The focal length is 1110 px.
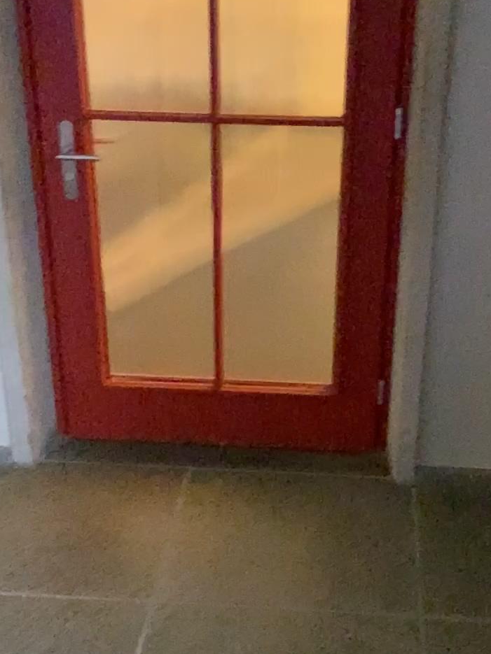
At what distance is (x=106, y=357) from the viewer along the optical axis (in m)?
3.62

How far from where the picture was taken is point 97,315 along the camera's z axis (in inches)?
140

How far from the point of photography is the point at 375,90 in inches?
125

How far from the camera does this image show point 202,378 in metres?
3.62

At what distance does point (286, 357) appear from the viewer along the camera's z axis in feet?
11.7

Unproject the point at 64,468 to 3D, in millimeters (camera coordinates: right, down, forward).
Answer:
(-581, 456, 3587)

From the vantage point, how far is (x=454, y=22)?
2.90m

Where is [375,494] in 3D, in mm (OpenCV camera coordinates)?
(403, 522, 3432)

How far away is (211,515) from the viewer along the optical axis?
11.0ft

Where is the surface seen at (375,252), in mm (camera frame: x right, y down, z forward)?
(392, -223, 3373)

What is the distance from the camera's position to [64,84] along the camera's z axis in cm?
329

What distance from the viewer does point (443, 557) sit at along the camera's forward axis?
315 centimetres
